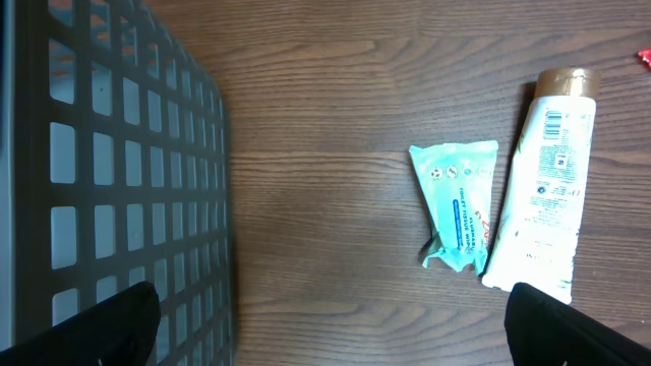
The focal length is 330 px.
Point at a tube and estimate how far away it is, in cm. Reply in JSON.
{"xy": [532, 259], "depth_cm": 30.6}
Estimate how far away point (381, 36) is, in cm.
35.8
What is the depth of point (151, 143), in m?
0.208
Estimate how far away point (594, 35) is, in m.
0.326
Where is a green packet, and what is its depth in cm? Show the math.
Position in the image: (453, 166)
Edge pixels: (453, 144), (461, 270)
Apparent size = sqrt((461 - 453)**2 + (270 - 144)**2) = 126 px
Real size ~ 12.1 cm
Distance from the camera = focal length * real size / apparent size = 330 * 12.1 / 126 = 31.7 cm
